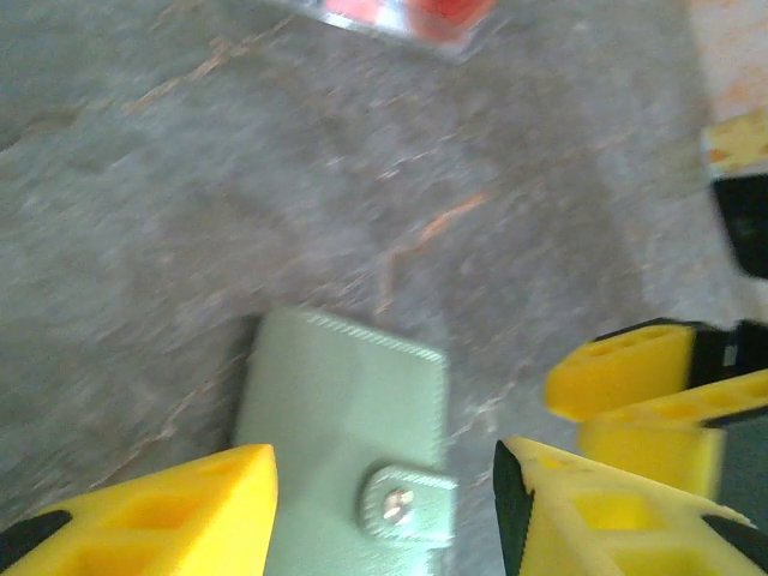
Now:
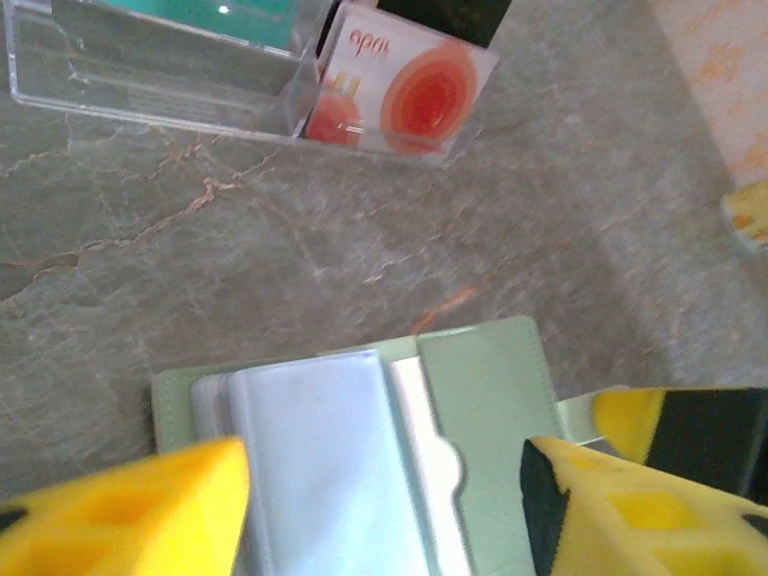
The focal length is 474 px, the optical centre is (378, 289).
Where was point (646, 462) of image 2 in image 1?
moved
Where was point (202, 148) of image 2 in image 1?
[207, 1]
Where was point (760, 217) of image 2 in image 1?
[735, 152]
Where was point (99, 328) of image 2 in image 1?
[104, 200]
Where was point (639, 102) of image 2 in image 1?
[642, 17]
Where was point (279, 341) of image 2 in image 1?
[296, 231]
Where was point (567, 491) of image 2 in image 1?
on the gripper
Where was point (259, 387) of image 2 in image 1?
moved
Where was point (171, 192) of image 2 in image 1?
[176, 49]
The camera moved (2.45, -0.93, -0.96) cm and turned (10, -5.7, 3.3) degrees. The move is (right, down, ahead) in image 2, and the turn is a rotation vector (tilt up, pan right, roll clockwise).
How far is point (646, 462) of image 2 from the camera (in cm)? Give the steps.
Match in image 1: it moved, so can't triangulate
Depth ≈ 18.9 cm
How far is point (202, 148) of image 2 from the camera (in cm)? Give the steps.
Match in image 1: (207, 1)
Lens distortion: small
Without the rotation = (207, 1) rotated by (-10, 5.7, -3.3) degrees = (258, 118)
Parallax in x = 258 − 202 = 56 px
Pixels from centre = 258 − 378 = -120 px
Depth = (focal length × move right − pixels from centre × move ahead) ÷ parallax = (474 × 2.45 − (-120) × (-0.96)) ÷ 56 = (1161.3 − 115.2) ÷ 56 = 1046.1 ÷ 56 = 18.7 cm
